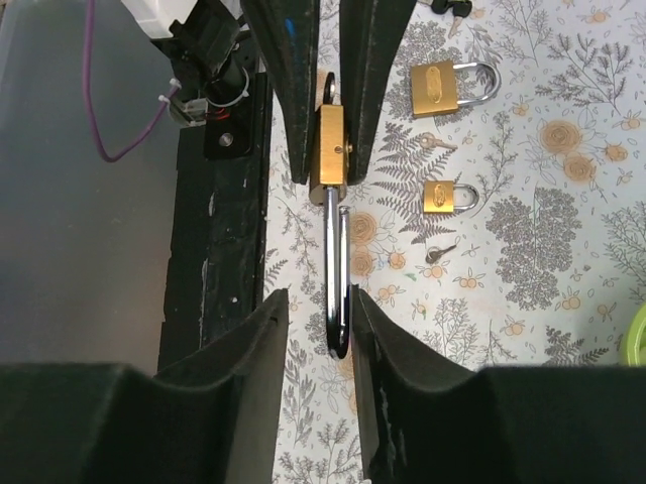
(1) How long is the brass padlock at (434, 83), as best you can tell (metres)? Digits only.
Solution: 0.100
(2) distance camera the small key at (434, 256)
(in metres) Digits only.
Solution: 0.423
